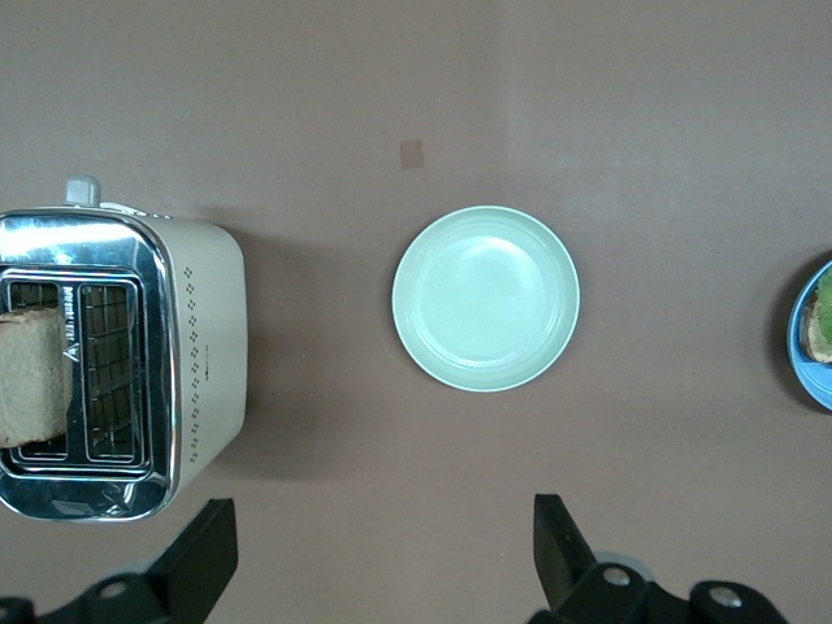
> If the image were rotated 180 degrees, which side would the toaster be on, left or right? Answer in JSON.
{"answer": "right"}
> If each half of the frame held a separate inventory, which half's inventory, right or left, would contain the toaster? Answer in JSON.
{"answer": "left"}
